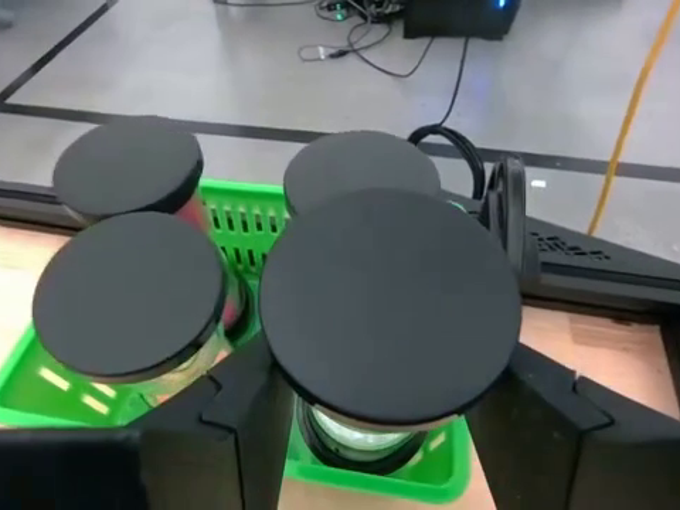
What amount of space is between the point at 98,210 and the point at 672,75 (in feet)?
7.356

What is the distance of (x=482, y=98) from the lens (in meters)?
1.746

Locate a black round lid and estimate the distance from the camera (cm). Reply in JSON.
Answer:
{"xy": [390, 308], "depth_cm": 7.9}

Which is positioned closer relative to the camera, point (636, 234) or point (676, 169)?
point (636, 234)

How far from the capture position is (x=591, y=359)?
211 millimetres

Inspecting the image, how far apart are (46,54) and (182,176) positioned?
2551mm

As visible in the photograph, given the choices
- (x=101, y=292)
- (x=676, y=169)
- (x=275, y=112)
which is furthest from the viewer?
(x=275, y=112)

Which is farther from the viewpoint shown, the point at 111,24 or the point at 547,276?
the point at 111,24

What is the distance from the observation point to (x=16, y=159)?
165.1 centimetres

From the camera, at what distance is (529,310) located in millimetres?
228

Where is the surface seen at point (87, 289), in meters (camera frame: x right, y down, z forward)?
(-0.065, 0.009, 0.116)

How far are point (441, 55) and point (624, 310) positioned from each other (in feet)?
6.384

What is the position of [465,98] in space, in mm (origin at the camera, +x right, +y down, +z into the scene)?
(473, -592, 1751)

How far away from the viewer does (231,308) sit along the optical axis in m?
0.215

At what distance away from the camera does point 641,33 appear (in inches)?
78.33

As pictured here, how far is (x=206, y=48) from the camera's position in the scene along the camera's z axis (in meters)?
2.080

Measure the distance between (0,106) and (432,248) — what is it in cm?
236.4

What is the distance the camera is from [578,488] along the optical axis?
0.061 meters
